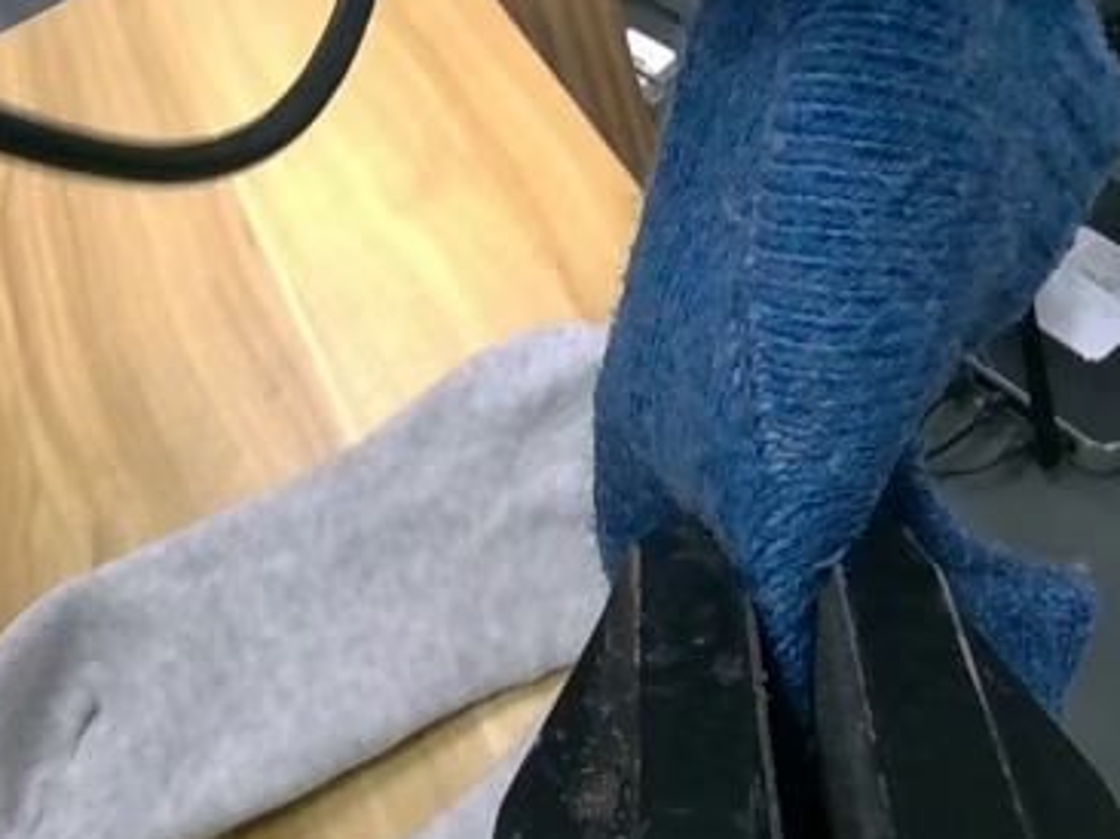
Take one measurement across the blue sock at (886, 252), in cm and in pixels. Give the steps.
Physical span: about 3.4 cm
Opposite edges: (640, 230), (1051, 267)
Span in the image = sqrt((1051 - 640)^2 + (267 - 230)^2) = 413 px
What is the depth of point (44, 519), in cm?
31.8
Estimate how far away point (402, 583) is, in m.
0.275
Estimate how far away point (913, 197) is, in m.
0.083
